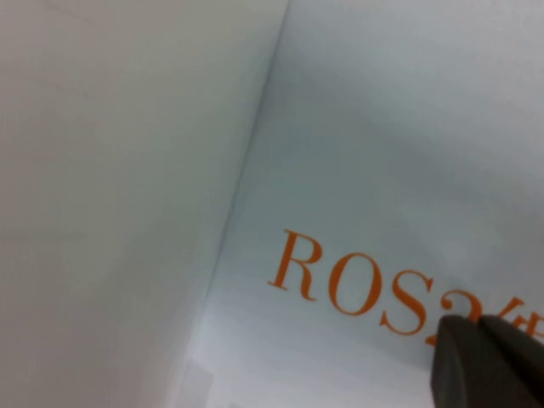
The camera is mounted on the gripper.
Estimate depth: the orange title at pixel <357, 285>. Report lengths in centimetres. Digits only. 14.0
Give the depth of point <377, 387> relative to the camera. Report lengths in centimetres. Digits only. 13.9
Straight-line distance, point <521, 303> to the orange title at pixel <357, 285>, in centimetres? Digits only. 4.0
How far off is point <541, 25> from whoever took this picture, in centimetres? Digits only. 12.6
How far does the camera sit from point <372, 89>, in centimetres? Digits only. 13.8
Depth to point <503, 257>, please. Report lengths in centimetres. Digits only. 13.0
